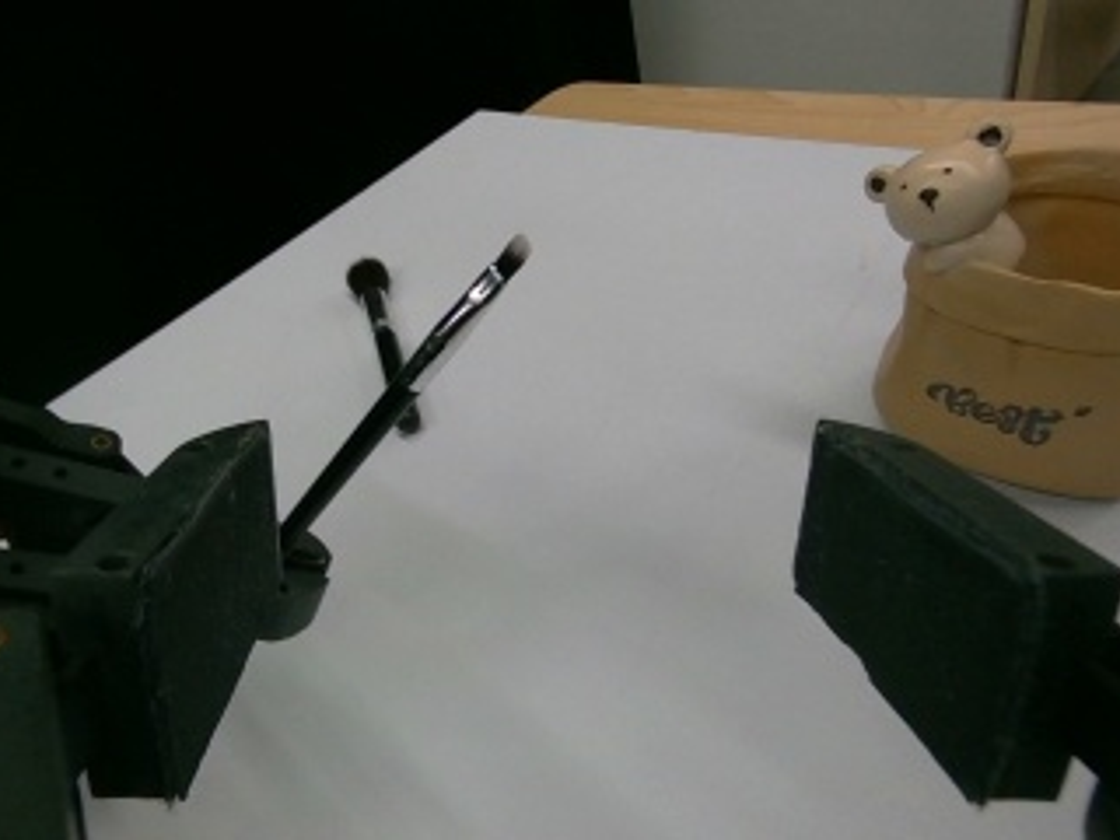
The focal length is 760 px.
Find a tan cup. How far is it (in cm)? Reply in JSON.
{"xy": [1048, 358], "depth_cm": 19.4}
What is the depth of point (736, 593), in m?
0.235
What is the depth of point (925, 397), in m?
0.228
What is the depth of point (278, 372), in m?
0.412
